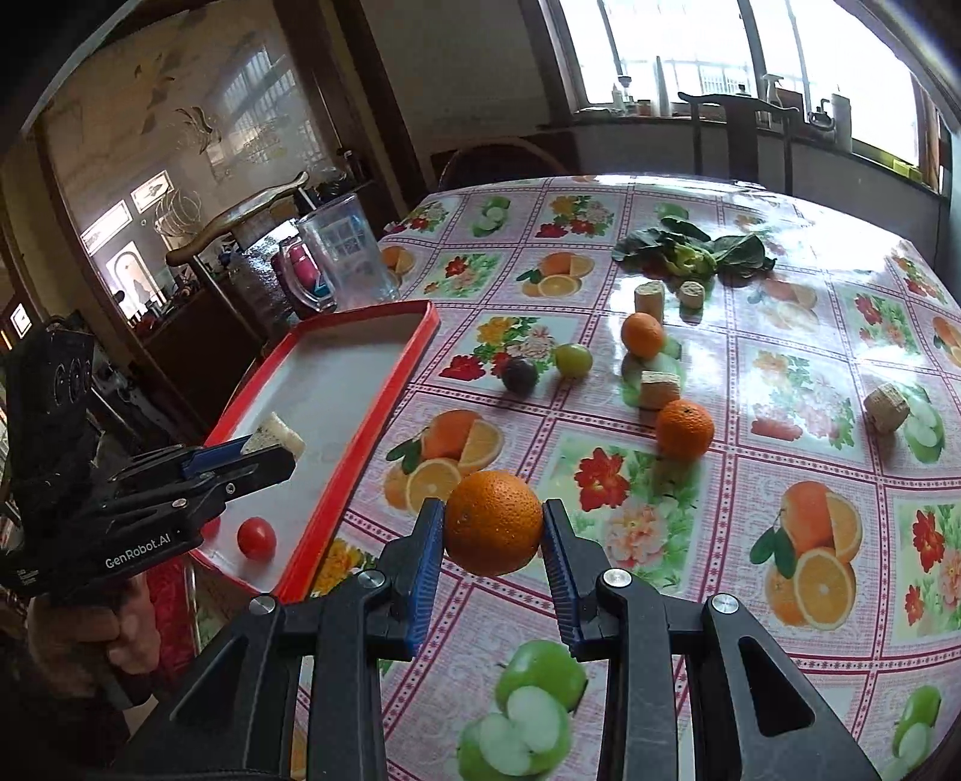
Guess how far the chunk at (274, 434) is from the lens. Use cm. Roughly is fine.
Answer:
17 cm.
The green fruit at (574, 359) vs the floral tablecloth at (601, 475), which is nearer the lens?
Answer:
The floral tablecloth.
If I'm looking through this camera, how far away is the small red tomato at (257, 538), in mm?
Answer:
209 mm.
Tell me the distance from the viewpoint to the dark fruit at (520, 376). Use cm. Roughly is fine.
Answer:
26 cm.
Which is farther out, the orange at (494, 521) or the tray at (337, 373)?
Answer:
The tray.
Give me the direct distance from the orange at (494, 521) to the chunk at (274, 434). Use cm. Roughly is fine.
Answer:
13 cm.
